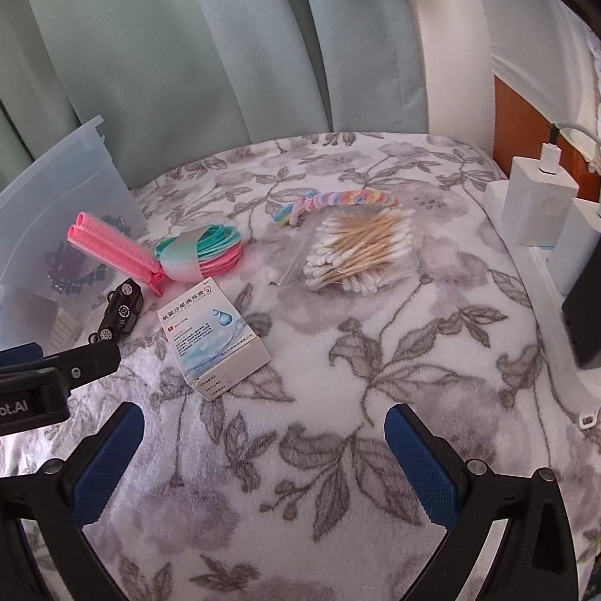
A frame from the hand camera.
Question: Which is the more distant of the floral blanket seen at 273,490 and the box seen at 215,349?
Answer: the box

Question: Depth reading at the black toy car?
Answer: 22.9cm

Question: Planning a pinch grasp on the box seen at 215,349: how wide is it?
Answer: 4.5cm

